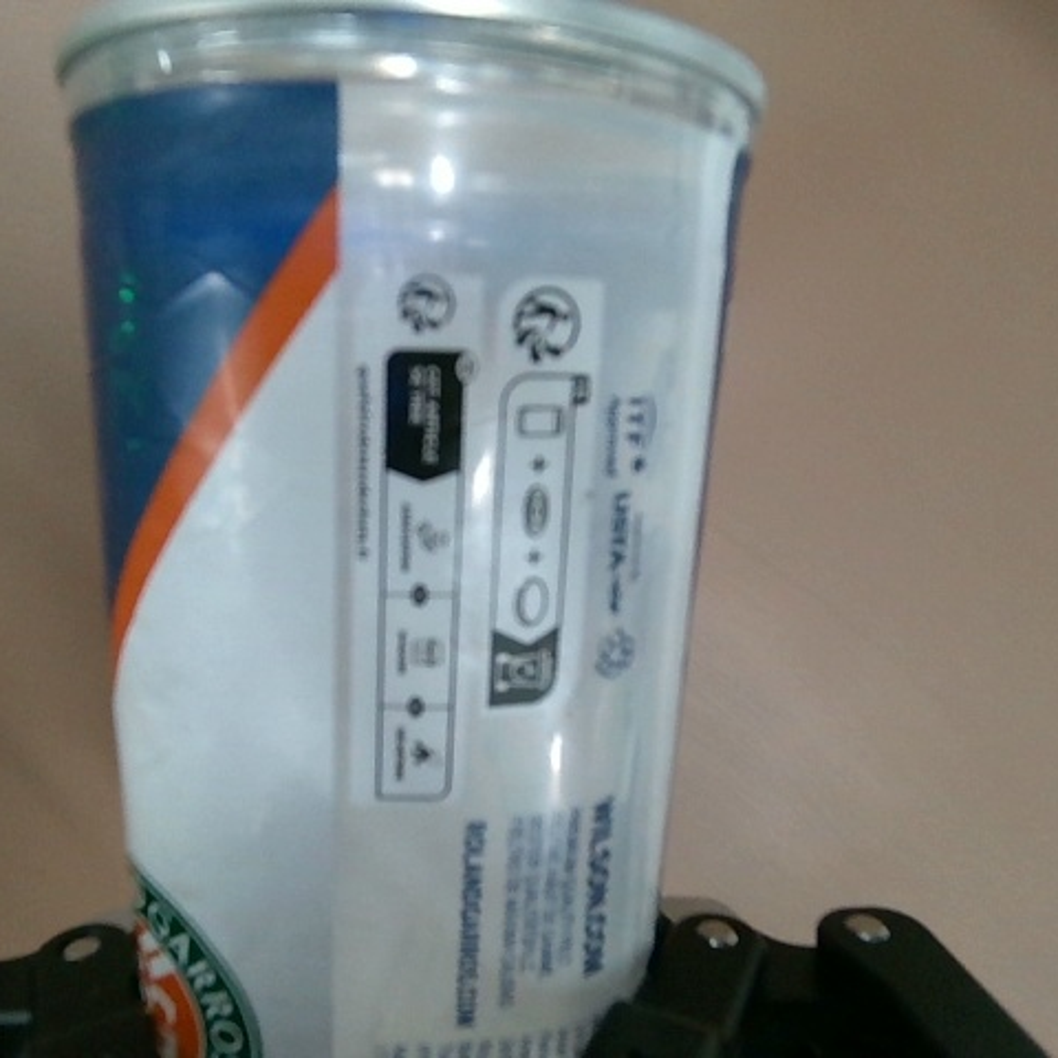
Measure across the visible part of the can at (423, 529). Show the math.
Physical size ~ 6.3 cm
Endpoints: (106, 529), (697, 529)
Apparent size = 697 - 106 = 591 px
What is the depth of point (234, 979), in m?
0.089
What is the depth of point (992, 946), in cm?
32.7
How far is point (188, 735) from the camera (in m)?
0.087
